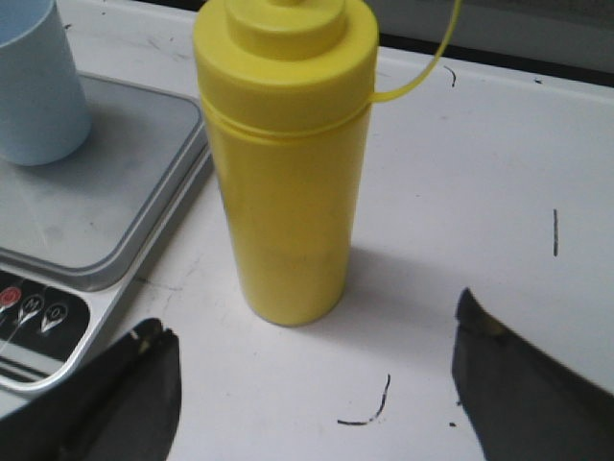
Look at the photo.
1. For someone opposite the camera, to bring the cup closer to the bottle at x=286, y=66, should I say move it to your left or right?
left
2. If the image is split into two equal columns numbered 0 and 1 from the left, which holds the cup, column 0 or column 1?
column 0
